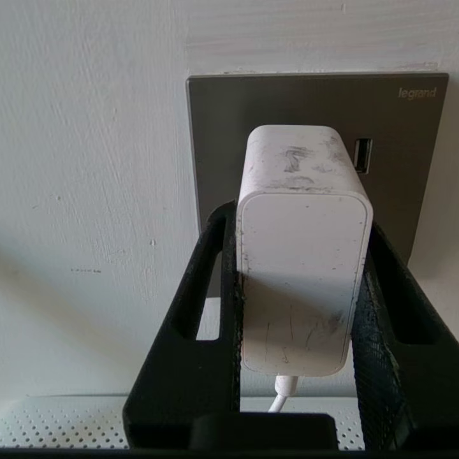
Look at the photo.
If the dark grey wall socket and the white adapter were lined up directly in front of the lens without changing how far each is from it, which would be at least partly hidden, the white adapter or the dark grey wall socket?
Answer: the dark grey wall socket
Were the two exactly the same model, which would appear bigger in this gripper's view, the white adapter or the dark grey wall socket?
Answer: the white adapter
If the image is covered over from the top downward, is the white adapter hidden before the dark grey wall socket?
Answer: no
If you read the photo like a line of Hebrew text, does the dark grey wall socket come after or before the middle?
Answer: before
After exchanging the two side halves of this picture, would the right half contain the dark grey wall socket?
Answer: no
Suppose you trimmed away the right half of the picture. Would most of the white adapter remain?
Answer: no
